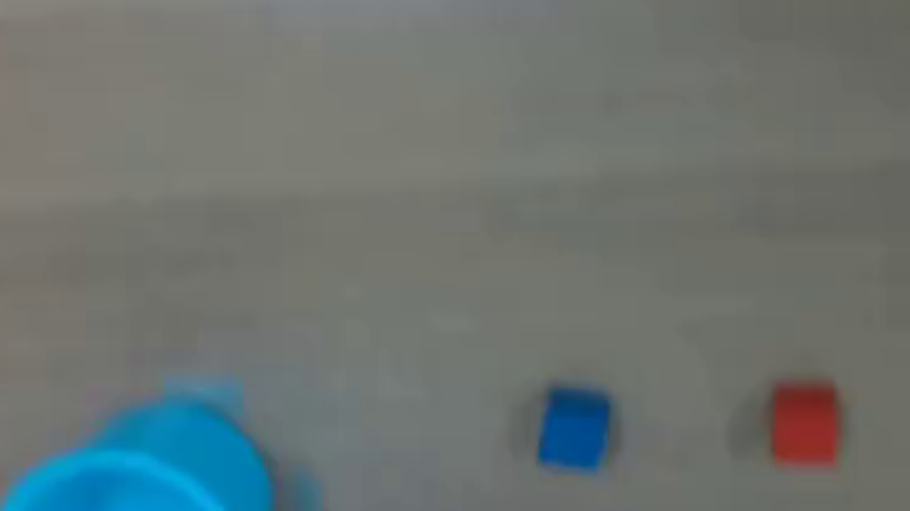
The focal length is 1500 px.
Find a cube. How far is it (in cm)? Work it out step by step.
Pixel: (576, 421)
Opposite edges: (572, 470), (578, 389)
Size in pixels = √((578 - 572)² + (470 - 389)²) = 81 px
Actual size ≈ 3.4 cm
Depth = focal length × actual size / size in pixels = 1500 × 3.4 / 81 = 63.0 cm
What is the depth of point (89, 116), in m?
0.600
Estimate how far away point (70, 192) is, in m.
0.612
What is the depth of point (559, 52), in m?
0.579
